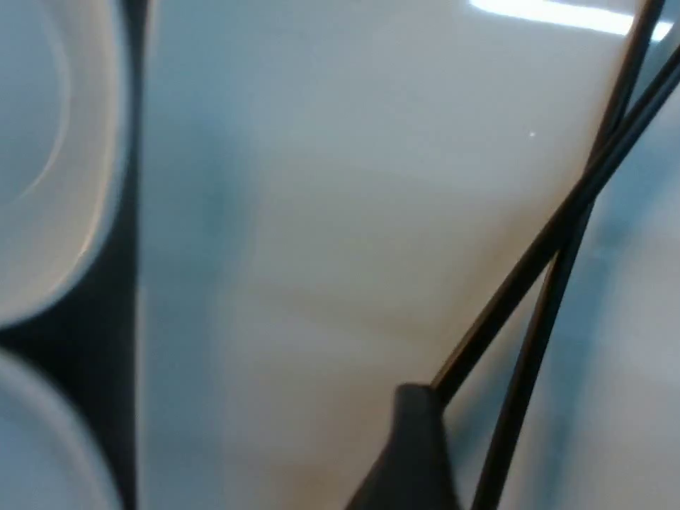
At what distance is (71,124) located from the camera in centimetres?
19.2

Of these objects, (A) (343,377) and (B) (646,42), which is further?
(A) (343,377)

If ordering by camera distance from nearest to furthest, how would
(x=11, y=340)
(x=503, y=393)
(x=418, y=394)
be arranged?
(x=418, y=394)
(x=503, y=393)
(x=11, y=340)

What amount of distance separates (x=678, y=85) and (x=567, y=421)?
0.090 m

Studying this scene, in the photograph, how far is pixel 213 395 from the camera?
19.0 cm

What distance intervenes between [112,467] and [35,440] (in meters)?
0.024

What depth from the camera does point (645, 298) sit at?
0.544 ft

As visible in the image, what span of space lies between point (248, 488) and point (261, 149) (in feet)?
0.334

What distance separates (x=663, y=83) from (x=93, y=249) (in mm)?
152

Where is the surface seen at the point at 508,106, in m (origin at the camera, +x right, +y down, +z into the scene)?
(0.043, -0.038, 0.165)

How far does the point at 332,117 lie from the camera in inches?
6.79

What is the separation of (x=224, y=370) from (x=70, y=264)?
52mm

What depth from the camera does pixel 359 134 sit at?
17.2 centimetres

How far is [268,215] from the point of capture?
0.181 m

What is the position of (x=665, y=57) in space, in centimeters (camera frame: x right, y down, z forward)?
(7.7, -4.7, 15.5)

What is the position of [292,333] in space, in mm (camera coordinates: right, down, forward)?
(-14, 23, 185)

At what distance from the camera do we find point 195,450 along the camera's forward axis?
0.193 meters

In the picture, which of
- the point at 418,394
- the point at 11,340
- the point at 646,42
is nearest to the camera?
the point at 418,394

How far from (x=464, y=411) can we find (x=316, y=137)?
86 millimetres

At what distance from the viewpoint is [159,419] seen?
0.191m

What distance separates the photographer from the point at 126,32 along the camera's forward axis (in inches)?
6.87

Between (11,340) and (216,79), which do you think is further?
(11,340)

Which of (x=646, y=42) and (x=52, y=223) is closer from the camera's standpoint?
(x=646, y=42)
